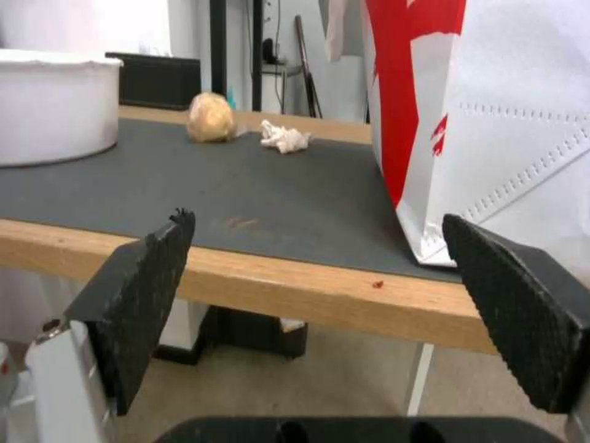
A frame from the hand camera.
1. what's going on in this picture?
a gripper with two dark fingers is in front of a wood-edged table that has a white container, a round tan item, a crumpled white scrap and a red and white paper bag on it.
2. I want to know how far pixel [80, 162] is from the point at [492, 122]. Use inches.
18.6 inches
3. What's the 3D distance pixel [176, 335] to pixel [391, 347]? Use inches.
35.9 inches
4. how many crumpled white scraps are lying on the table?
there's just one.
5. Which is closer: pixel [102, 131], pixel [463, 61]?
pixel [463, 61]
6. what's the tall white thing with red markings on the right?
it looks like a paper bag.
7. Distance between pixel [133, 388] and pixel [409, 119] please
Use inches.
9.4 inches
